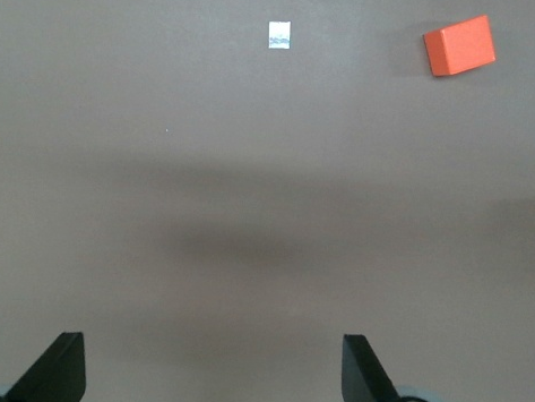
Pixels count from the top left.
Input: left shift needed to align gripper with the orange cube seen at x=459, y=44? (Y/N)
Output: N
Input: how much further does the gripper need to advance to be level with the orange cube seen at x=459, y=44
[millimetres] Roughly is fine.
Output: 307 millimetres
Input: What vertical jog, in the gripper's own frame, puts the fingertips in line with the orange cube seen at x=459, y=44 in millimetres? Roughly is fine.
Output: up: 175 millimetres
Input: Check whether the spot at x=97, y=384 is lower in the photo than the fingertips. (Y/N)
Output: Y
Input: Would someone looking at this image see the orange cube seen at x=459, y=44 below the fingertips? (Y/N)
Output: N
